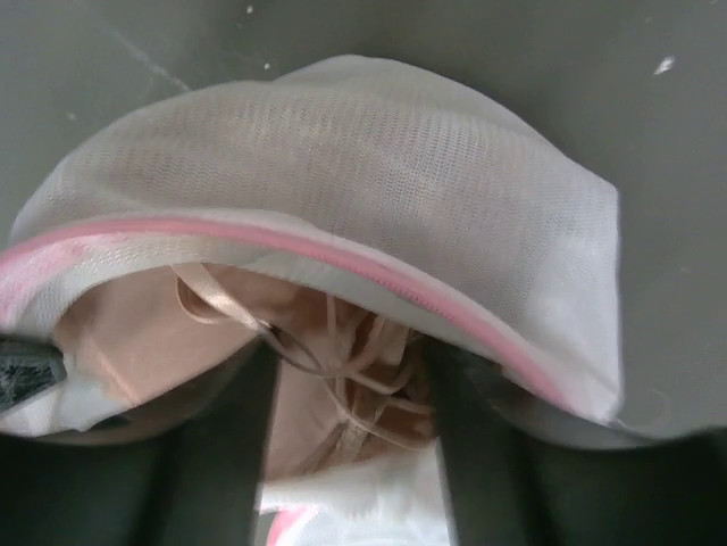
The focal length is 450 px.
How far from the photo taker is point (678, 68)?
16.0 centimetres

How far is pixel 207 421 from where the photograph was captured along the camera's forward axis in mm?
78

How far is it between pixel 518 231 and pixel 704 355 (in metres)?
0.130

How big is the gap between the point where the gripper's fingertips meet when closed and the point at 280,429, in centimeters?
4.0

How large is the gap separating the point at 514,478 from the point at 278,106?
4.07 inches

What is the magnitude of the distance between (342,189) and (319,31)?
0.092 meters

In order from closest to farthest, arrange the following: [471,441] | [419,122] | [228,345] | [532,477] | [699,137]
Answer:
[532,477]
[471,441]
[419,122]
[228,345]
[699,137]

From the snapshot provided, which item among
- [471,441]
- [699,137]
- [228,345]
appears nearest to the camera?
[471,441]

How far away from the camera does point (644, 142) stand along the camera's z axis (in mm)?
168

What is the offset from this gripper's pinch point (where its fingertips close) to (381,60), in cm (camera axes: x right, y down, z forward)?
(1.0, -9.9, 1.2)

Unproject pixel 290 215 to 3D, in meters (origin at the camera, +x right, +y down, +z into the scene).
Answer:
(-0.018, -0.015, 0.112)

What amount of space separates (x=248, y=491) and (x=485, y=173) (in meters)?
0.102

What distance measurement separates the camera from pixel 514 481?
2.68 inches

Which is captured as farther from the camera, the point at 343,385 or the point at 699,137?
the point at 699,137

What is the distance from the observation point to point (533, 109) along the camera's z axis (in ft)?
0.558

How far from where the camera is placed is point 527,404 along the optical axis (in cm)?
8.5

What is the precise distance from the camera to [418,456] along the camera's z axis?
14.3 centimetres

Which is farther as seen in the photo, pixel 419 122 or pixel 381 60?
pixel 381 60

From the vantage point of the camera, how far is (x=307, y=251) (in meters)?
0.095

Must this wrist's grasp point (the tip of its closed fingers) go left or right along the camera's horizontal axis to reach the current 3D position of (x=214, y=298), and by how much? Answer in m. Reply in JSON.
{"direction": "left", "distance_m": 0.039}

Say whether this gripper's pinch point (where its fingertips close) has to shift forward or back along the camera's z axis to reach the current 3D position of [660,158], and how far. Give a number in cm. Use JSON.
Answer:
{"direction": "forward", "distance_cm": 2.0}

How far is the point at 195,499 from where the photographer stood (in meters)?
0.073

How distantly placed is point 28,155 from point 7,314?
5.45 inches

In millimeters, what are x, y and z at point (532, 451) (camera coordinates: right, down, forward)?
(23, 24, 61)

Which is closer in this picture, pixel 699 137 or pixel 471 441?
pixel 471 441

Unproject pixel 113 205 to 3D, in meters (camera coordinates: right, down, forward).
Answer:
(-0.061, -0.017, 0.107)

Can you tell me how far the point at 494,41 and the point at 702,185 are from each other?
0.097 meters
